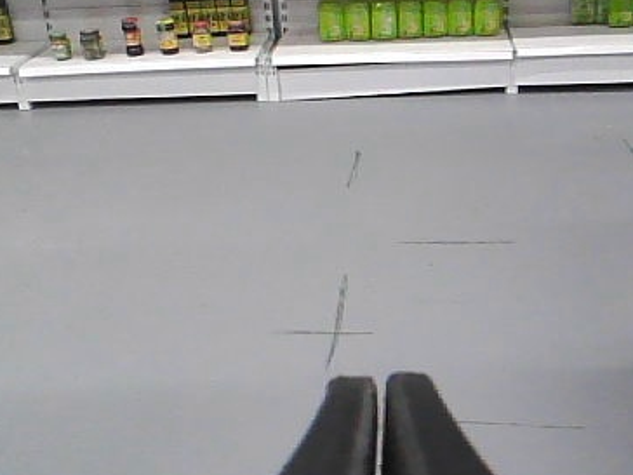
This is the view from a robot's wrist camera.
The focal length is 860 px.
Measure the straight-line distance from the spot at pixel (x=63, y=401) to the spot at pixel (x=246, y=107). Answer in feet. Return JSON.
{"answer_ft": 5.7}

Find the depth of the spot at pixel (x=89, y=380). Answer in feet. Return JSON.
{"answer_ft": 5.7}

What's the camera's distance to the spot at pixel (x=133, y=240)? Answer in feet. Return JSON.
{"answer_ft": 7.5}

